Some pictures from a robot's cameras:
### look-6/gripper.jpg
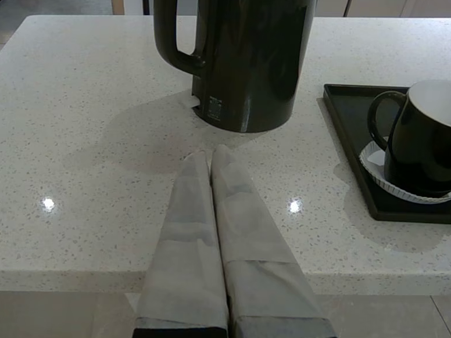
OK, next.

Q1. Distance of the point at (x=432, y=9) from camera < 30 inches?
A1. No.

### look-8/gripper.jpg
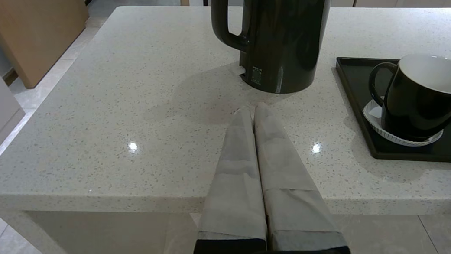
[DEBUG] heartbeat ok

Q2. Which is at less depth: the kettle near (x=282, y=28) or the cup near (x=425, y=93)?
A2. The cup.

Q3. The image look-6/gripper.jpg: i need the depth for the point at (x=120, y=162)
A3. 16.9 inches.

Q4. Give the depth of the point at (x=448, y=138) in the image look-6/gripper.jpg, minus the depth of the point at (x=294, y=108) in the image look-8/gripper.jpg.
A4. -4.1 inches.

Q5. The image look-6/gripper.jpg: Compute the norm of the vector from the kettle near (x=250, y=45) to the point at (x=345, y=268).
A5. 9.8 inches.

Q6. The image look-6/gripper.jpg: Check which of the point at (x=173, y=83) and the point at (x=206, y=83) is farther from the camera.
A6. The point at (x=173, y=83).

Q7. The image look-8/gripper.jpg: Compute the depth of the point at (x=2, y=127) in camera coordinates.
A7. 66.2 inches.

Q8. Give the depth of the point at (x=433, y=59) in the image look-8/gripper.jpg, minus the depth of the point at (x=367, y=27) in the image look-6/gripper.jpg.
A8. -16.7 inches.

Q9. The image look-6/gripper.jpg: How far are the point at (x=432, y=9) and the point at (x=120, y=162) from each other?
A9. 80.9 inches.

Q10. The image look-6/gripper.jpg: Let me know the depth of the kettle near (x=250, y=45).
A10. 16.7 inches.

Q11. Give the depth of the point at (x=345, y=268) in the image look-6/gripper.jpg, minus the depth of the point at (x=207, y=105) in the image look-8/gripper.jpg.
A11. -4.3 inches.

